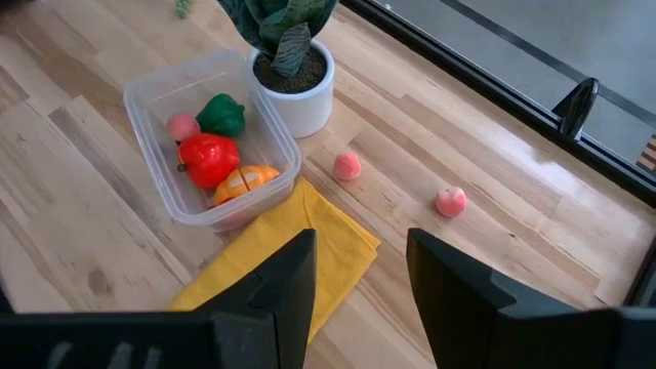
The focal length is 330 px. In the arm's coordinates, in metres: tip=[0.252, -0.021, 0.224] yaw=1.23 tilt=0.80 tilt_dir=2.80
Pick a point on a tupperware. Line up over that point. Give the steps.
Tupperware: at (145, 94)
Going straight down, the gripper lands at: (345, 308)
Error right in the image ≈ -0.203 m
Error up in the image ≈ 0.194 m
Image right, in the arm's axes = (cos(yaw), sin(yaw)) = (cos(1.23), sin(1.23)) = (0.334, 0.942)
Image up, in the arm's axes = (-sin(yaw), cos(yaw)) = (-0.942, 0.334)
Move = error right × image right + error up × image up = -0.203 × (0.334, 0.942) + 0.194 × (-0.942, 0.334) = (-0.251, -0.126) m
Target = tip + move = (0.252, -0.021) + (-0.251, -0.126) = (0.001, -0.147) m
Length of the move = √((-0.251)² + (-0.126)²) = 0.281 m
Lined up already (within 0.02 m)? 0.281 ≥ 0.02, so no
